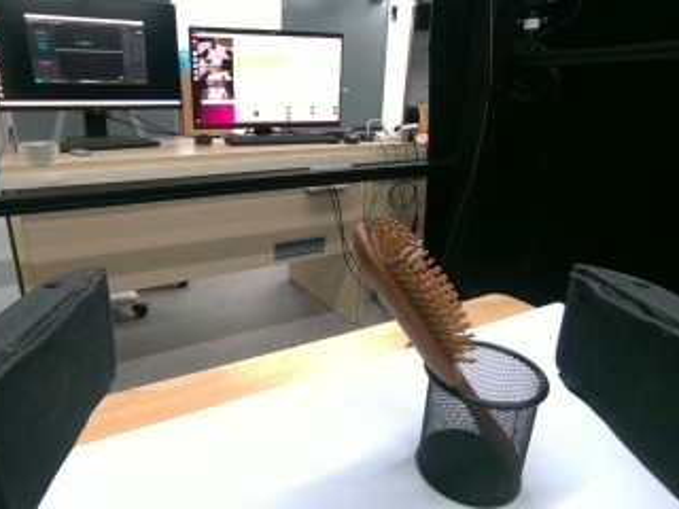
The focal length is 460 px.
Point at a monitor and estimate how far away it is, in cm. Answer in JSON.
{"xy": [264, 71], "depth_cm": 176.7}
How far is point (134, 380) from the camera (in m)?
1.559
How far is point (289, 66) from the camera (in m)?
1.794
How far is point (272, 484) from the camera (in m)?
0.372
